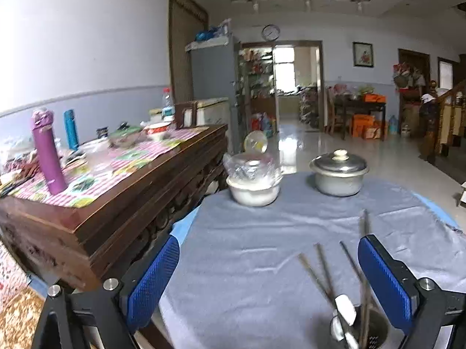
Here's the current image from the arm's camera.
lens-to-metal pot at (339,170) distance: 0.727 m
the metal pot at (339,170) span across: 0.195 m
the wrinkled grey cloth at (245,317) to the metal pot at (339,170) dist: 0.542 m
